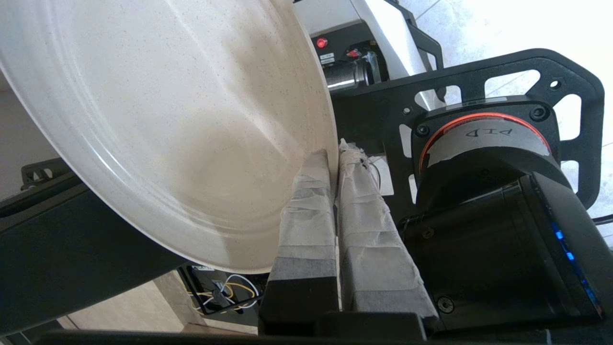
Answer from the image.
Compare the depth of the point at (392, 70) and the point at (442, 32). Which is farther?

the point at (442, 32)

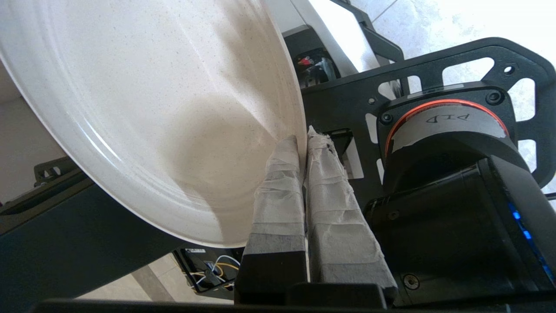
Compare the depth of the point at (356, 24) and the point at (432, 34). Which is farther?

the point at (432, 34)

